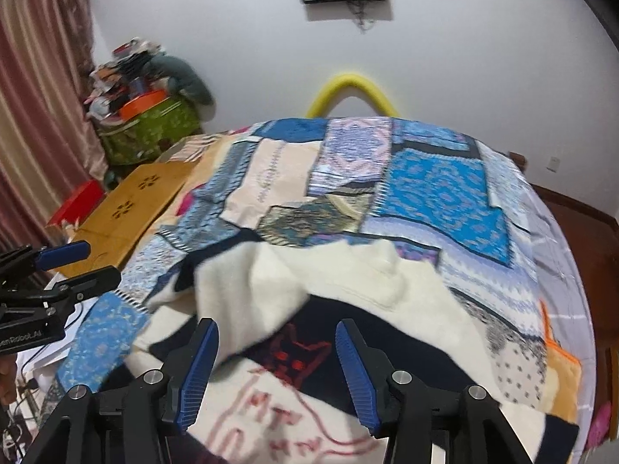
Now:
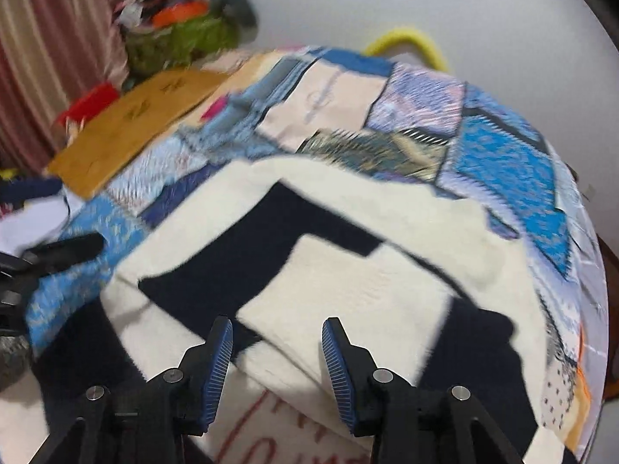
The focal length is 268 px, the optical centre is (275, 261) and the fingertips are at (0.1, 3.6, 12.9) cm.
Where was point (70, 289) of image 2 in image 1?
[99, 362]
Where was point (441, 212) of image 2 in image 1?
[353, 258]
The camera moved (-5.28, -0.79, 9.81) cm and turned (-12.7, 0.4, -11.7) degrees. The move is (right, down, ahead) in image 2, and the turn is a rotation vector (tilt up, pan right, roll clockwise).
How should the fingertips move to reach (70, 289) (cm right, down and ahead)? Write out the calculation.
Match in image 1: (99, 362)
Lens distortion: too large to triangulate
Estimated depth ~ 24.7 cm
Right of the camera ~ -24.2 cm
Down from the camera ~ 3.3 cm
From the fingertips = (right, down, depth) - fingertips = (-24.2, 3.3, 24.7) - (0.1, 3.6, 12.9) = (-24.3, -0.3, 11.8) cm
Between the fingers? no
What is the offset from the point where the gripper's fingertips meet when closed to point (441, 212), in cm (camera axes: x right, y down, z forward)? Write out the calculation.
Match in image 1: (353, 258)
Lens distortion: too large to triangulate
Estimated depth ~ 19.8 cm
Right of the camera ~ 14.4 cm
Down from the camera ~ -4.3 cm
From the fingertips = (right, down, depth) - fingertips = (14.4, -4.3, 19.8) - (0.1, 3.6, 12.9) = (14.3, -7.9, 6.9) cm
Between the fingers? no
